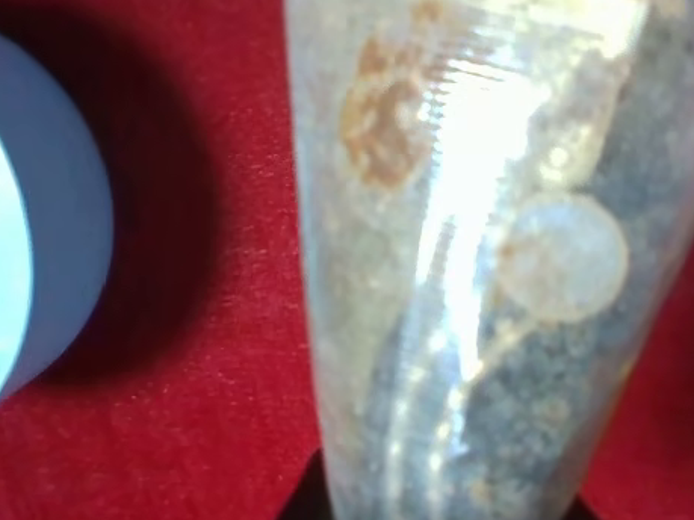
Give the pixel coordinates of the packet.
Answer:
(501, 260)

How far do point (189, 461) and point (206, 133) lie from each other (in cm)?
9.0

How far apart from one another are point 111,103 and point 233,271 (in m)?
0.05

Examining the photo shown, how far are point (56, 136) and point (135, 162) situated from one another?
26mm

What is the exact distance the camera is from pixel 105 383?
0.835 feet

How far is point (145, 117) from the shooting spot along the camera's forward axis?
9.37 inches

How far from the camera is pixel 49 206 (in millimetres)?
206

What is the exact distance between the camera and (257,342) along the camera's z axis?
0.24 m

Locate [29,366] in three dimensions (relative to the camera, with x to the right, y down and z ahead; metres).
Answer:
(-0.071, 0.024, 0.213)

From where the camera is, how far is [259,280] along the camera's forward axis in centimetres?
24.1

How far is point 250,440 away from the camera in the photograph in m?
0.25

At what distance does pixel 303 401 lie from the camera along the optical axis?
9.66 inches

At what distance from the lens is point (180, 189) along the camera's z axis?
240mm

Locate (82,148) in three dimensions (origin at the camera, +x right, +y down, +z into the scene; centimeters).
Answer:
(-6.4, -2.7, 23.1)

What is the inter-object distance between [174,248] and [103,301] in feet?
0.08
